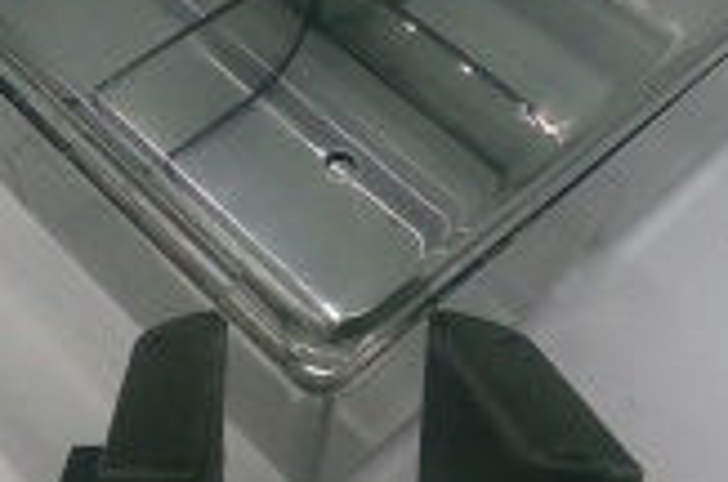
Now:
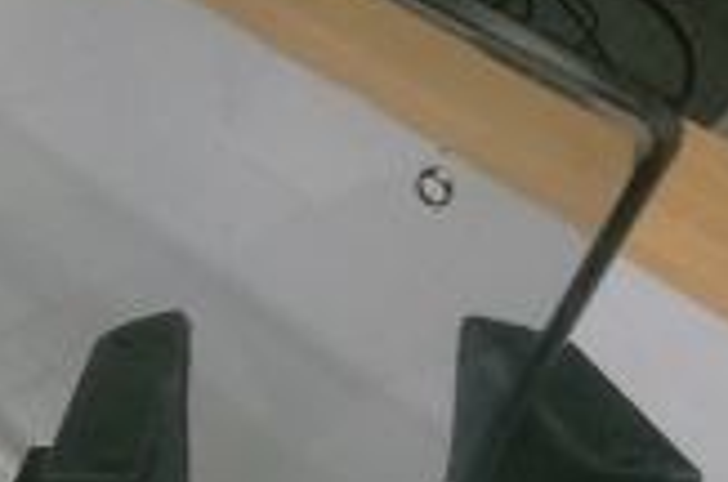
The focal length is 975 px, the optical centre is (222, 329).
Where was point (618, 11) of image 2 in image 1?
out of view
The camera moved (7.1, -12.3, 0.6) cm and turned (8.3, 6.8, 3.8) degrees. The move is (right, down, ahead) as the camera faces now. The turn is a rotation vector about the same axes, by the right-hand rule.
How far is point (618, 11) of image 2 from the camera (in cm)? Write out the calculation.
In image 1: out of view, so can't triangulate
Depth ≈ 151.7 cm
